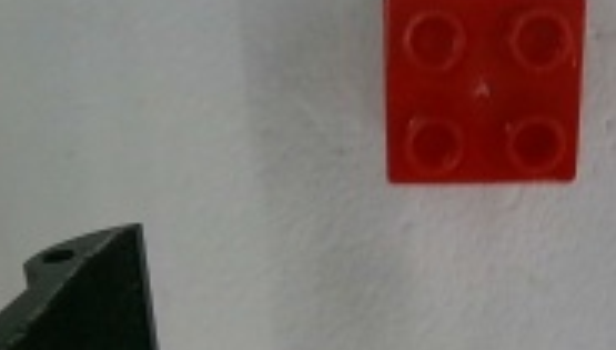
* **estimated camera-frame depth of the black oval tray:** black oval tray not visible
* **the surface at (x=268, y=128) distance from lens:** 6.4 inches
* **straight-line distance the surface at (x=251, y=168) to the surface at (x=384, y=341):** 2.0 inches
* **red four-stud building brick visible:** yep
